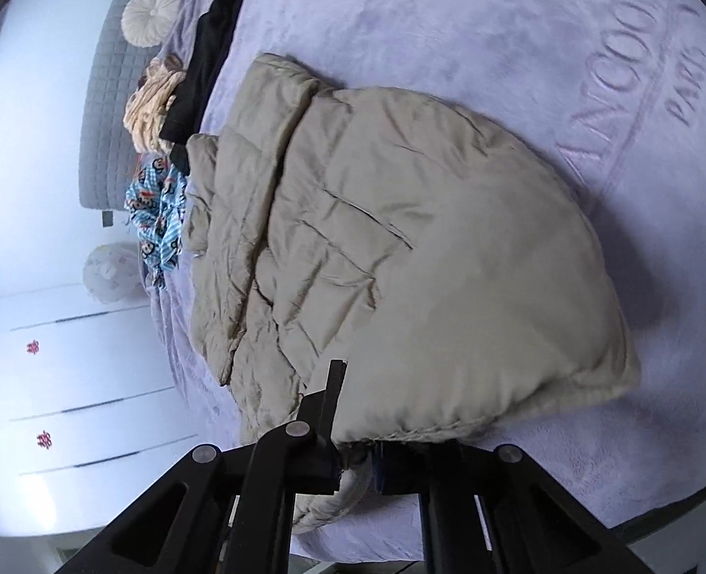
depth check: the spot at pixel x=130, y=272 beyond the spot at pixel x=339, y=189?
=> yes
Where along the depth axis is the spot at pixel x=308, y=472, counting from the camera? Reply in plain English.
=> From the lens, the spot at pixel x=308, y=472 is about 6.7 cm away.
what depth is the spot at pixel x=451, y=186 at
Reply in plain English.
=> From the lens, the spot at pixel x=451, y=186 is about 14.1 cm away.
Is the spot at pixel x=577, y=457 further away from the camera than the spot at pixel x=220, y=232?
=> no
